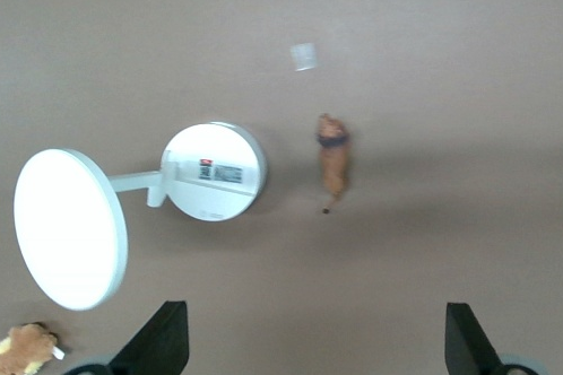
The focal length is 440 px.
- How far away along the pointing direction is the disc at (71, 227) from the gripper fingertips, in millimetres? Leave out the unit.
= 143
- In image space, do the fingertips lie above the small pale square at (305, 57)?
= no
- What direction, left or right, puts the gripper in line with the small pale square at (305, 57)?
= left
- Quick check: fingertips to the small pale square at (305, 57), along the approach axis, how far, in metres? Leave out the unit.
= 0.371
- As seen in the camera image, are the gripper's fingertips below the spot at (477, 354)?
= no
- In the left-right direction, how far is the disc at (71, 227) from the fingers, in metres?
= 0.184 to the left
